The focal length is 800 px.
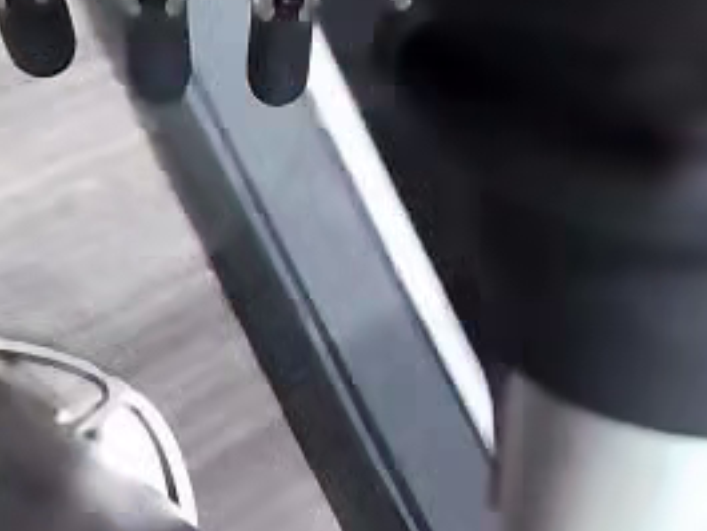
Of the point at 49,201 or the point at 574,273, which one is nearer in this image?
the point at 574,273

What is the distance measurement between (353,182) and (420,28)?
1.511 feet

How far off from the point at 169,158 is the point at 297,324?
195 mm

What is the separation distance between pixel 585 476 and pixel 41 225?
54.5cm

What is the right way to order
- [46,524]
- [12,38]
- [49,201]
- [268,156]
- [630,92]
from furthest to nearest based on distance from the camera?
[49,201]
[268,156]
[12,38]
[46,524]
[630,92]

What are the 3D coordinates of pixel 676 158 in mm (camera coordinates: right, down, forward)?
(22, -8, 61)

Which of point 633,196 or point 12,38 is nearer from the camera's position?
point 633,196

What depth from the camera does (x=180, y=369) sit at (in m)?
0.59

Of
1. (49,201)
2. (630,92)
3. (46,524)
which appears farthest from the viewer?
(49,201)

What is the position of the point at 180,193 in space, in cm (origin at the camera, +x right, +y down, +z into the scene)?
(-13.6, -5.7, 62.1)

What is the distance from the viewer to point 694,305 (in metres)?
0.07

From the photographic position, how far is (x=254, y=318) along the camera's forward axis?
1.969ft

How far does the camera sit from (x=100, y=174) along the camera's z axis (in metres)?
0.59

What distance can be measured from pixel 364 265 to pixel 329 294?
0.03 metres

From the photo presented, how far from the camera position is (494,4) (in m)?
0.06

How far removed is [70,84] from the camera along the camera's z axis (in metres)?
0.60

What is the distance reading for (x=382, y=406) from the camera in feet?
1.66

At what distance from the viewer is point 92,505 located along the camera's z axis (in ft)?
0.51

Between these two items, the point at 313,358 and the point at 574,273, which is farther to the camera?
the point at 313,358

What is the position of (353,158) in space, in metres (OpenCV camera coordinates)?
(-0.001, -0.070, 0.532)

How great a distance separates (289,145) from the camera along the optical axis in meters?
0.52

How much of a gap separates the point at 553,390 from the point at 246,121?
1.483ft
